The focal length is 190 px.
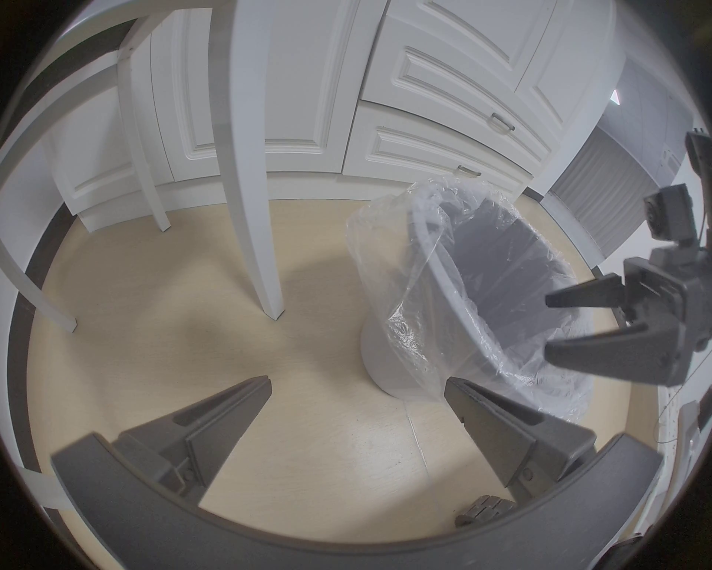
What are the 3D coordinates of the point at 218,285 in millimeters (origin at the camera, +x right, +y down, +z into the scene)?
(-248, -1, 301)

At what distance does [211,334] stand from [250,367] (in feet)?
0.275

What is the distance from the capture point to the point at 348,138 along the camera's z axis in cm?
36.7

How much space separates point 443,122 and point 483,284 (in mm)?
408

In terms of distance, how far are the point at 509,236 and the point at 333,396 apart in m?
0.320

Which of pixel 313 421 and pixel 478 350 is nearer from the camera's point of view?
pixel 478 350

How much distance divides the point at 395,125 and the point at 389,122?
0.058 feet

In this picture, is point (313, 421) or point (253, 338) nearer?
point (313, 421)

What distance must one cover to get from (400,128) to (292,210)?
1.080 feet

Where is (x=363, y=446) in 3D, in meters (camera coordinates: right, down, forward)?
(0.011, 0.230, 0.225)

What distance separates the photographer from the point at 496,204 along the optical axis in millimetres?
171

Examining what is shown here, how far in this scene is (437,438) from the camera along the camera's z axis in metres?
0.247

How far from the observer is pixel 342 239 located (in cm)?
43.2

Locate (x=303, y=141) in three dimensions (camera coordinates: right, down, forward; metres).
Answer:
(-0.114, -0.311, 0.348)

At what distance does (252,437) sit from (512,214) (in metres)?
0.432

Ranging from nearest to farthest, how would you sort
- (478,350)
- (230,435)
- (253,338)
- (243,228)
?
(230,435)
(478,350)
(243,228)
(253,338)

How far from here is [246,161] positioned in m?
0.101

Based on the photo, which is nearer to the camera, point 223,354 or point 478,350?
point 478,350

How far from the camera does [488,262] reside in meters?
0.219

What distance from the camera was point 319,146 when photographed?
1.201ft

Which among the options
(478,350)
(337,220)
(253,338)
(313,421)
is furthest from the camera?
(337,220)

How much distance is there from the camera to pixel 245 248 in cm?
16.7

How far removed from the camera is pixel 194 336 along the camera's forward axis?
0.805 feet
